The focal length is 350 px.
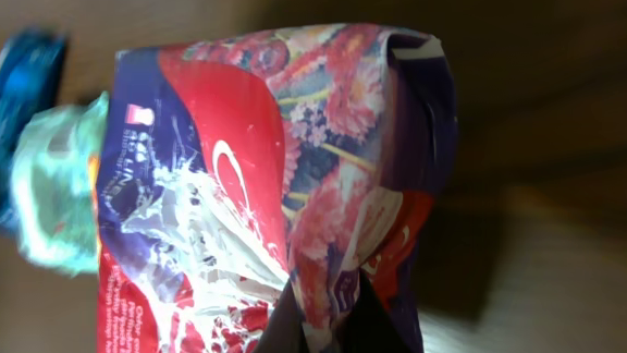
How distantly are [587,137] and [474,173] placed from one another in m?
0.037

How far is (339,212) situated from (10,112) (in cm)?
30.4

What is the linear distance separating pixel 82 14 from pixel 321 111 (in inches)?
10.33

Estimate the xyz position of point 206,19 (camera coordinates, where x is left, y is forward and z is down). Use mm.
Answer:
(59, 195, -87)

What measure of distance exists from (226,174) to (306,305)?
1.87 inches

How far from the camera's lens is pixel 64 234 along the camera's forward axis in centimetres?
22.5

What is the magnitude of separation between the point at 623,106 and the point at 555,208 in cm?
3.8

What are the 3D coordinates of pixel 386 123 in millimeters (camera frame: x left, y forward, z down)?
(-18, 84, -13)

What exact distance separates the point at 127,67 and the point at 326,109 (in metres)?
0.088

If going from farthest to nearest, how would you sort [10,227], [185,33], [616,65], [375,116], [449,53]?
[10,227]
[185,33]
[449,53]
[616,65]
[375,116]

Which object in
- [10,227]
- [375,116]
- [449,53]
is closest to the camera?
[375,116]

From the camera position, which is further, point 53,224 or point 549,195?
point 53,224

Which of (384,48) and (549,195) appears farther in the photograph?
(549,195)

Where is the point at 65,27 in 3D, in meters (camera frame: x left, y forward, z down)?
(0.190, 0.272, -0.114)

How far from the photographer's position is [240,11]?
182 millimetres

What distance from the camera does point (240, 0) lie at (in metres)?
0.181

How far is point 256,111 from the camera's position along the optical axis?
9.8 centimetres

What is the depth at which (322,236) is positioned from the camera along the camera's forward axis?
81mm

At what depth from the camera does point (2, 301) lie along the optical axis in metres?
0.392

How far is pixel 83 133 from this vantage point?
0.729ft

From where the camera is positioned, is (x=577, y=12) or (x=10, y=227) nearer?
(x=577, y=12)

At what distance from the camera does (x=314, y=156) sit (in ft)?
0.283

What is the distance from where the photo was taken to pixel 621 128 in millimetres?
108
